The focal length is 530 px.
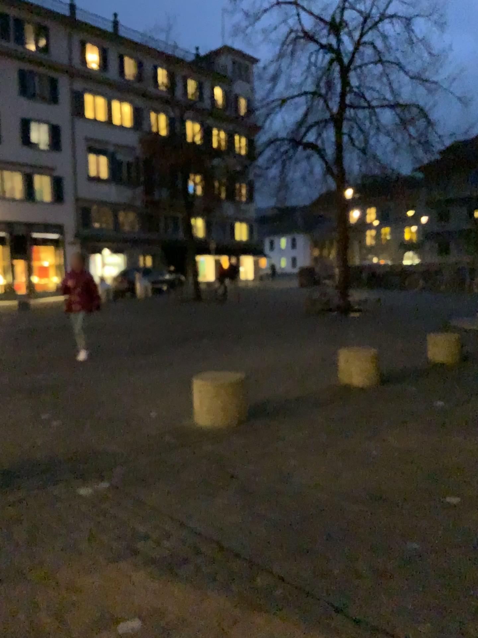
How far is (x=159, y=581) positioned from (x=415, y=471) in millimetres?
2055

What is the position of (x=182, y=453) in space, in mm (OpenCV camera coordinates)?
(-425, 1069, 4039)

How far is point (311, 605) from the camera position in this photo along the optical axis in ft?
7.19

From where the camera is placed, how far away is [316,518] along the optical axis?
9.75 feet

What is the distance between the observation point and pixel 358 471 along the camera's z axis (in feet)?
12.1

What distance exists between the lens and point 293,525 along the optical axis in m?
2.88

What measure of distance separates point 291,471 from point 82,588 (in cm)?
174

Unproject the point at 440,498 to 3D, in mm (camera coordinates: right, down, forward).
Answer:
(1226, 1127, 3232)

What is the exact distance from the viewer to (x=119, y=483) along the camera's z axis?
344 centimetres

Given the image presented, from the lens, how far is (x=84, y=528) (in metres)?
2.83

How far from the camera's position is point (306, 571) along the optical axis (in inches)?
96.3

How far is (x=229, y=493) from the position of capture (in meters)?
3.31

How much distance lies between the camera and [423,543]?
106 inches

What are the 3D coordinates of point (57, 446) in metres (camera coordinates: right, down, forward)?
(-1.41, 1.04, 4.16)

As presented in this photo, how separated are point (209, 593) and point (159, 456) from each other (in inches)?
70.5
